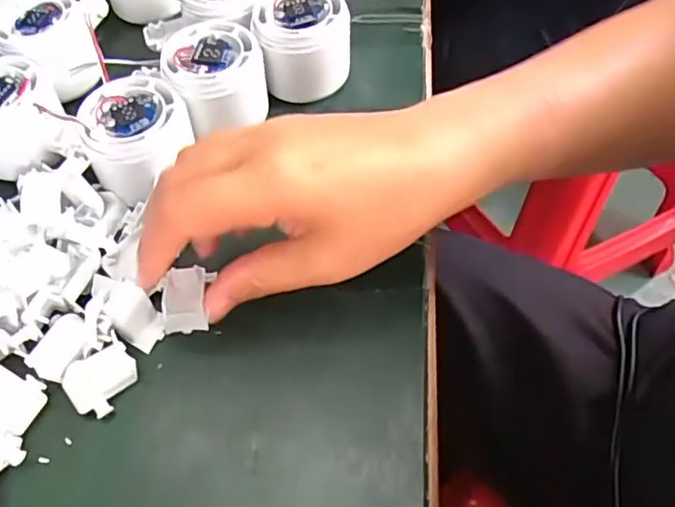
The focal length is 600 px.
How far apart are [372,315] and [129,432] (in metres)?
0.123

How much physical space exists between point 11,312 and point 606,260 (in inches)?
37.11

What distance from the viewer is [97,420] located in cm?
26.4

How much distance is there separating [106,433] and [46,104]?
0.181 m

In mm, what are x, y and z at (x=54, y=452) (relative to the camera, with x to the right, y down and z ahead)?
(-125, 88, 257)

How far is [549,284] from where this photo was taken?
491 millimetres

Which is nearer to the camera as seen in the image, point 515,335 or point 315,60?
point 315,60

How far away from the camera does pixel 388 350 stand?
28.1 cm

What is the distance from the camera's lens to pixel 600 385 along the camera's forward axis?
17.34 inches

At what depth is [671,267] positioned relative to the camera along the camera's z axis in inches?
47.83

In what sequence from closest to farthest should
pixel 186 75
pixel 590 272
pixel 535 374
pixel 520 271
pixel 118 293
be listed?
pixel 118 293 → pixel 186 75 → pixel 535 374 → pixel 520 271 → pixel 590 272

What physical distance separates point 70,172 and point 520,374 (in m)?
0.331

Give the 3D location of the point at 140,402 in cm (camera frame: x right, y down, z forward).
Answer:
(-9.0, 6.8, 26.9)

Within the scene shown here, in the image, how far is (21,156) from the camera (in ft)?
1.058

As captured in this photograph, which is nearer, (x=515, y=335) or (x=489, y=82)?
(x=489, y=82)

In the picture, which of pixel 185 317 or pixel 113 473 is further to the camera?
pixel 185 317

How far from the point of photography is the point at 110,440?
0.260 m

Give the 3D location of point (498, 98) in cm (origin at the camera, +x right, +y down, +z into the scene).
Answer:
(7.3, -7.2, 27.9)

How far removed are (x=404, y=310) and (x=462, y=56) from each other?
1.858ft

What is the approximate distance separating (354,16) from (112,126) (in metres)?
0.206

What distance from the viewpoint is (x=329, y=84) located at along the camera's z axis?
36.3 centimetres

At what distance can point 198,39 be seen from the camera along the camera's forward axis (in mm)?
334

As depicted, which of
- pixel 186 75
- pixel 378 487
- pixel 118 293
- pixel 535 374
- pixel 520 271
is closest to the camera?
pixel 378 487
